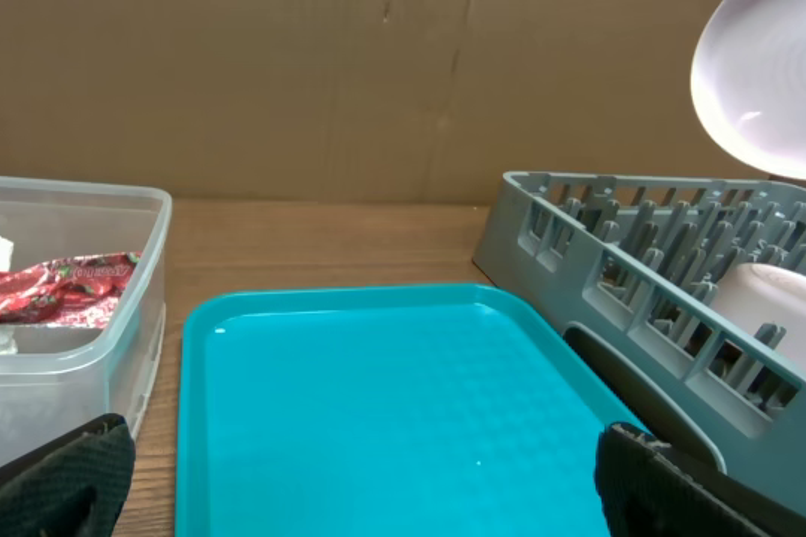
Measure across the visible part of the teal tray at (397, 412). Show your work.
Real span ≈ 31.1 cm
Opposite edges: (179, 410), (629, 410)
Span in the image = 629 − 179 = 450 px
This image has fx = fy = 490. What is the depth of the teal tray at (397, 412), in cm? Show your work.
Distance from the camera = focal length × real span ÷ span in the image = 490 × 31.1 ÷ 450 = 33.9 cm
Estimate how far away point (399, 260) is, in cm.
52.8
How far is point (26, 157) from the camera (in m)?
0.527
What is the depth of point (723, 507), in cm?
6.3
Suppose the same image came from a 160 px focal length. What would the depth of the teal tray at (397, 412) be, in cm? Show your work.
Distance from the camera = focal length × real span ÷ span in the image = 160 × 31.1 ÷ 450 = 11.1 cm
